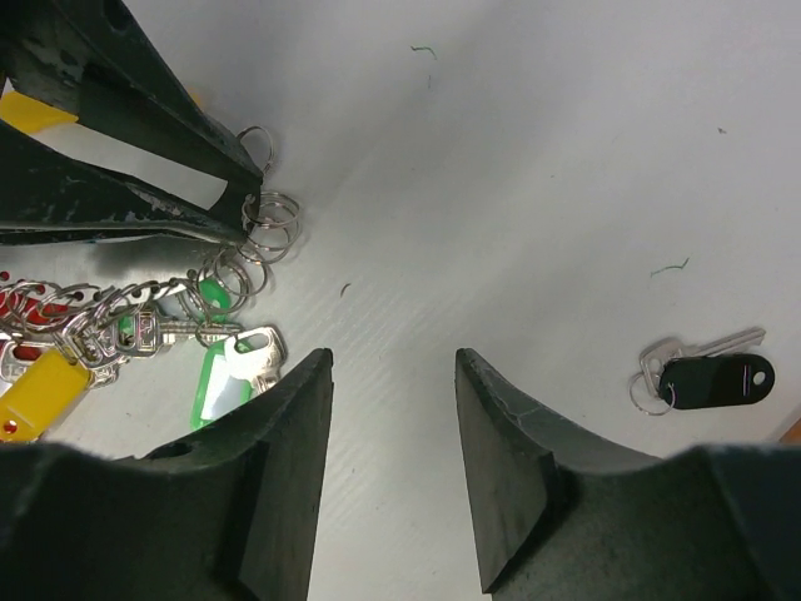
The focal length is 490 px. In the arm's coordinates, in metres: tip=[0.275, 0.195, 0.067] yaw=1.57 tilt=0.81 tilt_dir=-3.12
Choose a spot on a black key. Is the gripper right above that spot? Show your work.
Black key: at (727, 381)
Where the gripper would land: (397, 331)
Gap right in the picture: about 0.137 m
Gap up in the picture: about -0.020 m
Picture right, in the arm's axes = (cos(yaw), sin(yaw)) = (cos(1.57), sin(1.57)) = (0.001, 1.000)
Picture up, in the arm's axes = (-sin(yaw), cos(yaw)) = (-1.000, 0.001)
Move = gap right * picture right + gap up * picture up = 0.137 * (0.001, 1.000) + (-0.020) * (-1.000, 0.001) = (0.020, 0.137) m
Target = tip + move = (0.275, 0.195) + (0.020, 0.137) = (0.295, 0.332) m
Distance to move = sqrt(0.020^2 + 0.137^2) = 0.138 m
Lined up (within 0.02 m)? 0.138 >= 0.02, so no
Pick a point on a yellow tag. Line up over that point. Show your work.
Yellow tag: at (51, 385)
Where the gripper would land: (397, 331)
Gap right in the picture: about -0.147 m
Gap up in the picture: about -0.023 m
Picture right, in the arm's axes = (cos(yaw), sin(yaw)) = (cos(1.57), sin(1.57)) = (0.001, 1.000)
Picture up, in the arm's axes = (-sin(yaw), cos(yaw)) = (-1.000, 0.001)
Move = gap right * picture right + gap up * picture up = -0.147 * (0.001, 1.000) + (-0.023) * (-1.000, 0.001) = (0.023, -0.147) m
Target = tip + move = (0.275, 0.195) + (0.023, -0.147) = (0.298, 0.048) m
Distance to move = sqrt(0.023^2 + (-0.147)^2) = 0.149 m
Already lined up (within 0.02 m)? 0.149 >= 0.02, so no
